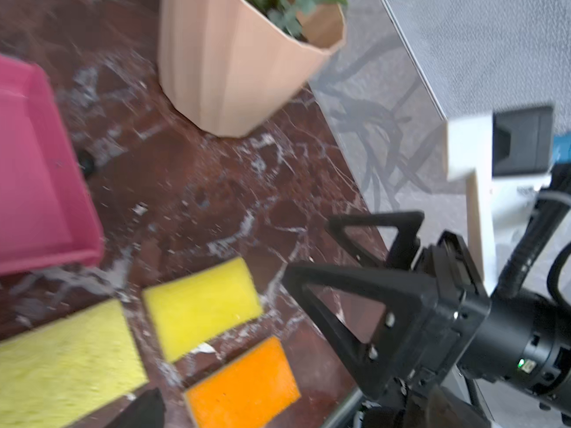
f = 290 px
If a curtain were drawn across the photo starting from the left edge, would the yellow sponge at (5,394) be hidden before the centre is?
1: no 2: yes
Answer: 2
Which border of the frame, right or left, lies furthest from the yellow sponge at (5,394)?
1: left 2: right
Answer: 2
